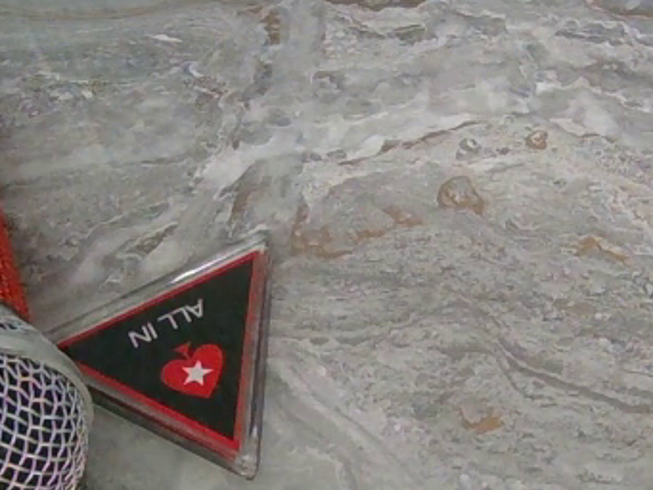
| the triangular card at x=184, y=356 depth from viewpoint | 183 mm. |
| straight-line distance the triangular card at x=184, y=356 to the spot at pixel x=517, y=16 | 181 mm. |
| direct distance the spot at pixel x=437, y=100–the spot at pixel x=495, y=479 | 136 mm. |
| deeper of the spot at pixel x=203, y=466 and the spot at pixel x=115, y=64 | The spot at pixel x=115, y=64. |
